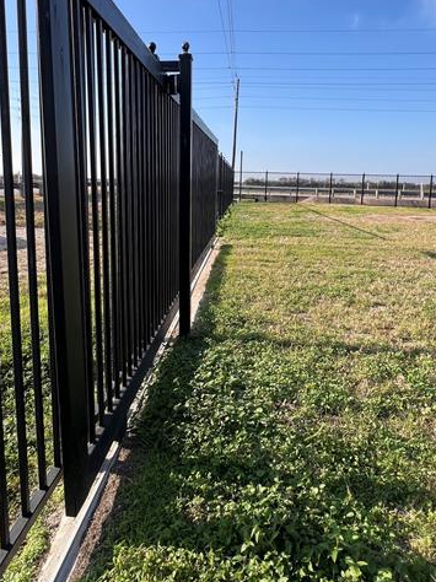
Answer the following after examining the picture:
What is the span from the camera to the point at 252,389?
2.53m

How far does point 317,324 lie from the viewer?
3615mm

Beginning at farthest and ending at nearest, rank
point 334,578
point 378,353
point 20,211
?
1. point 20,211
2. point 378,353
3. point 334,578

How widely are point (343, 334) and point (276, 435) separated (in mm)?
1497

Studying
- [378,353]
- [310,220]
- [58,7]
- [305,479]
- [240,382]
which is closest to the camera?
[58,7]

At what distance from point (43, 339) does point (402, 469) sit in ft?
7.21

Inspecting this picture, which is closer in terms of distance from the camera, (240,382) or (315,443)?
(315,443)

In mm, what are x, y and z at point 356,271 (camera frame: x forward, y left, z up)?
(5541, -1643, 253)

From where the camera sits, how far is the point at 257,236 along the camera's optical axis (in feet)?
27.5

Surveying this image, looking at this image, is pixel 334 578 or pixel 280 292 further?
pixel 280 292

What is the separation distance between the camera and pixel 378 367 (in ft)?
9.46

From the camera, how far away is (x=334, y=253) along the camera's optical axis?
6.78m

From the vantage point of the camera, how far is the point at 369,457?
2.03m

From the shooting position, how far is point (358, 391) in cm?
261

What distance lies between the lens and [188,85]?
297cm

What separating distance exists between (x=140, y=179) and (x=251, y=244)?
5.05 meters

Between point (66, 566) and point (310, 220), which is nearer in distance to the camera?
point (66, 566)

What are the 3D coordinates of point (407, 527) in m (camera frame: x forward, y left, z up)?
(1.67, -0.63, -0.77)

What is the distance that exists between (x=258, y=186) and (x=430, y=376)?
86.3ft

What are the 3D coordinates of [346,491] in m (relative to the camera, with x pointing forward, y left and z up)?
(1.82, -0.47, -0.72)

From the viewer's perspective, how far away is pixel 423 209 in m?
18.3

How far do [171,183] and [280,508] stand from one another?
226 centimetres

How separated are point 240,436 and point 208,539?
21.4 inches
